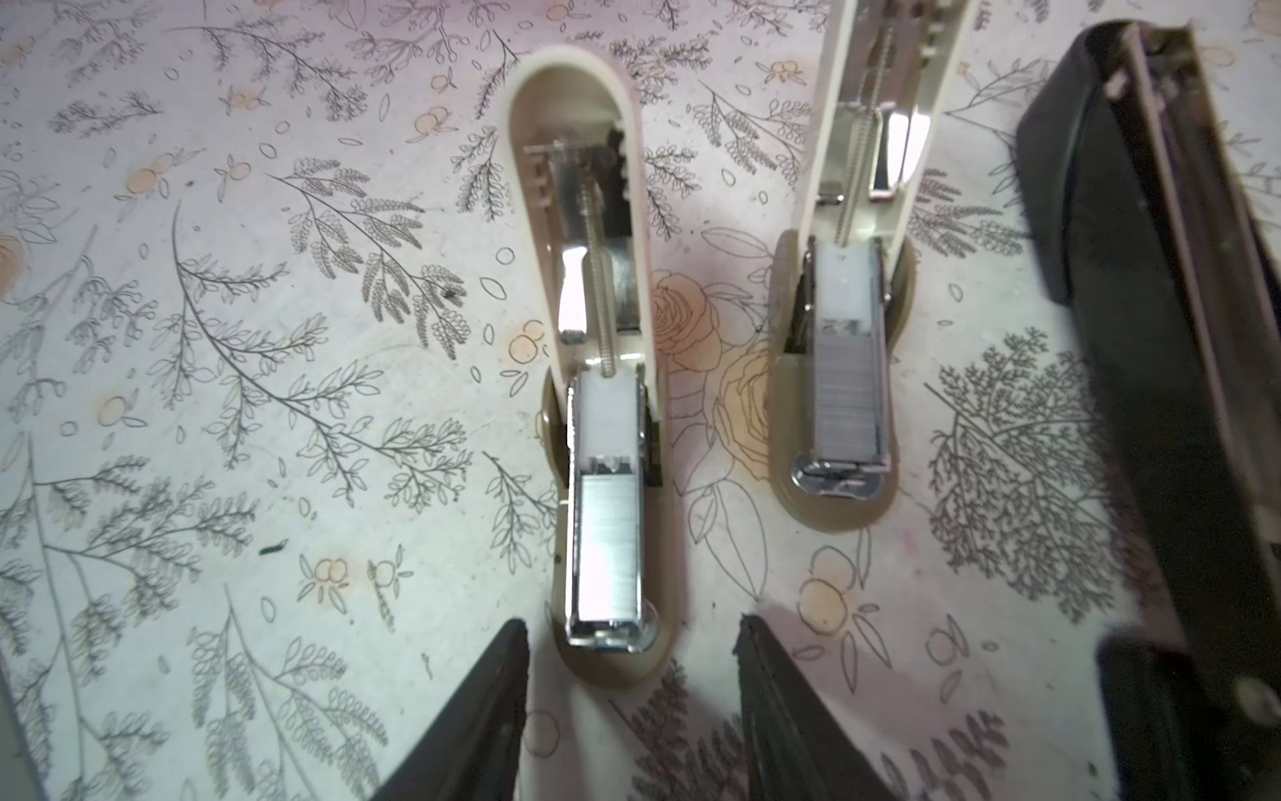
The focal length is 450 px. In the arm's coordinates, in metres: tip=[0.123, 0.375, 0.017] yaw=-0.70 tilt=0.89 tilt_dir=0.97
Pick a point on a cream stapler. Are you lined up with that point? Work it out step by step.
Cream stapler: at (603, 389)
Where the gripper would land if lowered straight down: (627, 645)
Error right in the image ≈ -0.003 m
Error up in the image ≈ 0.049 m
Image right, in the arm's axes = (cos(yaw), sin(yaw)) = (cos(-0.70), sin(-0.70)) = (0.765, -0.644)
Image up, in the arm's axes = (-sin(yaw), cos(yaw)) = (0.644, 0.765)
Move = error right × image right + error up × image up = -0.003 × (0.765, -0.644) + 0.049 × (0.644, 0.765) = (0.029, 0.039) m
Target = tip + move = (0.123, 0.375) + (0.029, 0.039) = (0.152, 0.414) m
Length of the move = √(0.029² + 0.039²) = 0.049 m
Lined up (within 0.02 m)? 0.049 ≥ 0.02, so no
